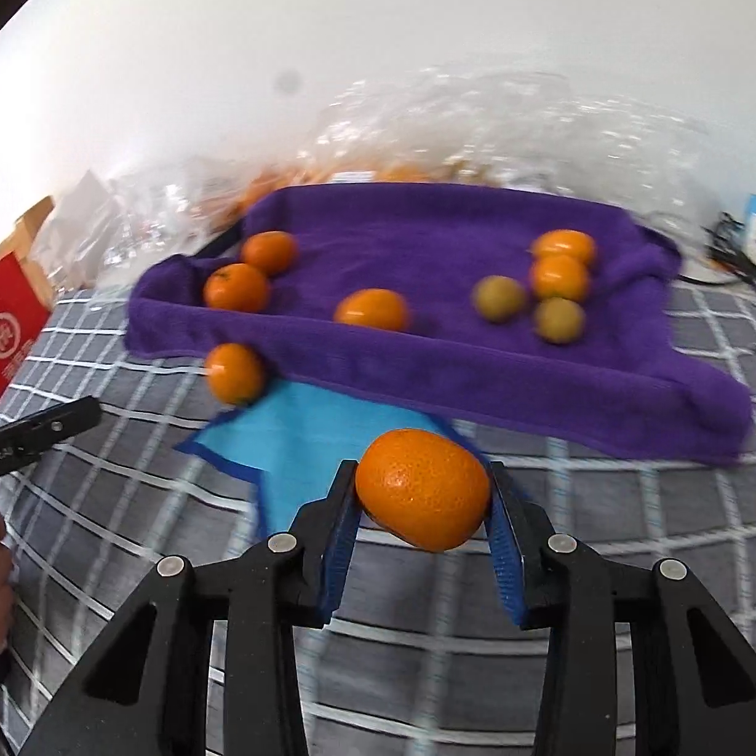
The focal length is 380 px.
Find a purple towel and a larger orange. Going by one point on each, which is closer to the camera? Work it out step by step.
Purple towel: at (621, 393), depth ≈ 13.5 cm
Larger orange: at (419, 485), depth ≈ 9.4 cm
Comparison: 9.4 < 13.5
Closer to the camera: larger orange
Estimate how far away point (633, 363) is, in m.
0.169
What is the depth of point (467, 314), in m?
0.217
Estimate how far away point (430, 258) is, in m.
0.269
